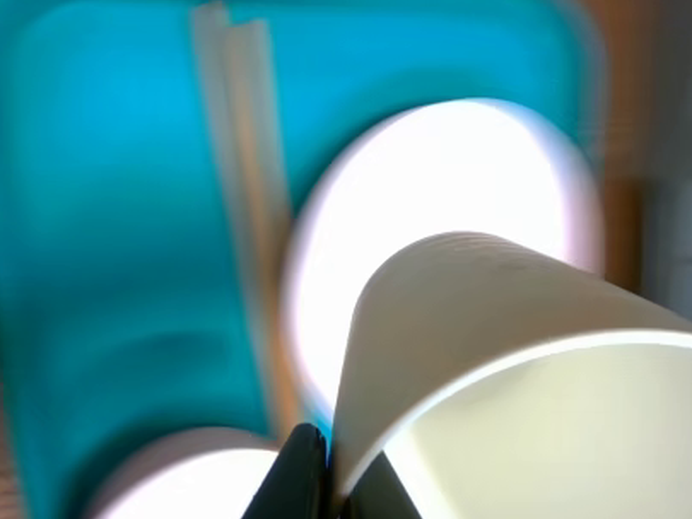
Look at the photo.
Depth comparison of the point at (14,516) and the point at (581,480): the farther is the point at (14,516).
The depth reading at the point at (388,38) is 25.9 cm.
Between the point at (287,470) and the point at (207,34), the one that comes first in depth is the point at (287,470).
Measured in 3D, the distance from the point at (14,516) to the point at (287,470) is 21.5 cm.
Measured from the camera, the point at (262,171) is 24.2 cm away.
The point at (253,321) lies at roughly 25.5 cm from the camera.
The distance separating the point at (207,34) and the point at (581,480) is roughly 20.1 cm.
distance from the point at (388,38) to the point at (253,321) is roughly 14.6 cm
